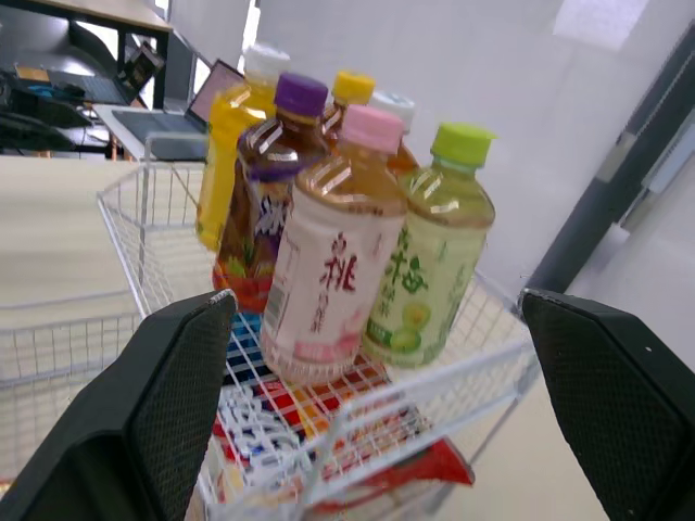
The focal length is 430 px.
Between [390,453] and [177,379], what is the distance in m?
0.182

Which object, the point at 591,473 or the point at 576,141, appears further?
the point at 576,141

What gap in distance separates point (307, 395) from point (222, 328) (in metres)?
0.233

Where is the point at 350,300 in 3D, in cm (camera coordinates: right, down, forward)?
(0.0, 1.9, 22.3)

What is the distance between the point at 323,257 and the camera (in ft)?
0.691

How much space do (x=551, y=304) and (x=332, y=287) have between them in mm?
136

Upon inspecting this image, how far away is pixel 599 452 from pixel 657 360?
20mm

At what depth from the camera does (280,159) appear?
24.2 cm

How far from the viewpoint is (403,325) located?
255mm

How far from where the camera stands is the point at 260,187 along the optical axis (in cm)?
24.5

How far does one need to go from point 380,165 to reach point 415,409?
19.4 centimetres

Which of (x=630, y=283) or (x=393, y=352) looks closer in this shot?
(x=393, y=352)

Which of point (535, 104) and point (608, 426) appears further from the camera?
point (535, 104)

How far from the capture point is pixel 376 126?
0.200m

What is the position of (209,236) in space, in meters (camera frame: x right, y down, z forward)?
(-0.108, -0.021, 0.325)

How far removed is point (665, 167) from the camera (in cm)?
59.9

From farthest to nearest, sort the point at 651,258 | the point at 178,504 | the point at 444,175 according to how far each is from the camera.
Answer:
1. the point at 651,258
2. the point at 444,175
3. the point at 178,504

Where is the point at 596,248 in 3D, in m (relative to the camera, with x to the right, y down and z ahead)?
(0.409, -0.026, 0.699)

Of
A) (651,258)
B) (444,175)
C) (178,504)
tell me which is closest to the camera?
(178,504)

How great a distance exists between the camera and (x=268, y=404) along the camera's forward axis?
0.304m

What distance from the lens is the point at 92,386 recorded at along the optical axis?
0.061m

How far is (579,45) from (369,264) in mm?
676

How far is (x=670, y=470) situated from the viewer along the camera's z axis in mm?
61
